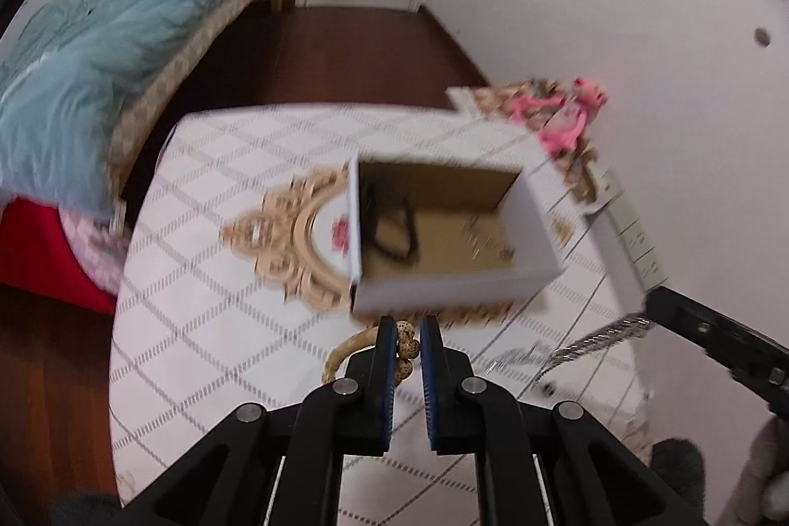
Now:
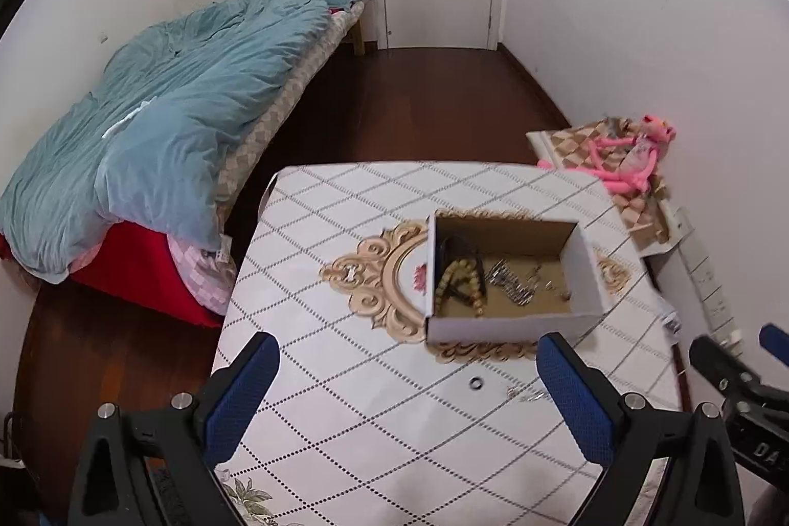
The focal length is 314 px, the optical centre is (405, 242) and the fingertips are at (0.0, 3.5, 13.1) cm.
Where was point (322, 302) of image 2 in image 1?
[224, 270]
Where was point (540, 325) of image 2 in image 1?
[485, 285]
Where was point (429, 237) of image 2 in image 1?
[350, 185]
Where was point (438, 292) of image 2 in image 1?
[364, 250]
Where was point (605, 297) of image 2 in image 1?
[556, 253]
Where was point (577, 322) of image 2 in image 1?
[524, 281]
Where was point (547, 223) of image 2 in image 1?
[485, 171]
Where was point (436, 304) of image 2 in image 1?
[363, 265]
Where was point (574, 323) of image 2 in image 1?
[521, 282]
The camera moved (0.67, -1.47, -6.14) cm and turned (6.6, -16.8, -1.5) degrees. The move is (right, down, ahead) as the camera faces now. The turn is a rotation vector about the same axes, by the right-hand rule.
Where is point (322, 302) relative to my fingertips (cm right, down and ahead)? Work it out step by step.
In image 1: (224, 270)
Lens distortion: too large to triangulate
Estimated depth: about 35.4 cm
Right of the camera: about -9.7 cm
Down from the camera: about 7.0 cm
Offset = (right, down, depth) - fingertips = (-9.7, 7.0, 35.4) - (0.0, 3.5, 13.1) = (-9.7, 3.5, 22.3) cm
Would closing now pinch that exact spot? no
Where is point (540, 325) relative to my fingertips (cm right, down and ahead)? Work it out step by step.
In image 1: (485, 285)
Lens distortion: too large to triangulate
Estimated depth: about 27.4 cm
Right of the camera: about 13.0 cm
Down from the camera: about 7.9 cm
Offset = (right, down, depth) - fingertips = (13.0, 7.9, 27.4) - (0.0, 3.5, 13.1) = (13.0, 4.4, 14.3) cm
Would closing now pinch that exact spot? no
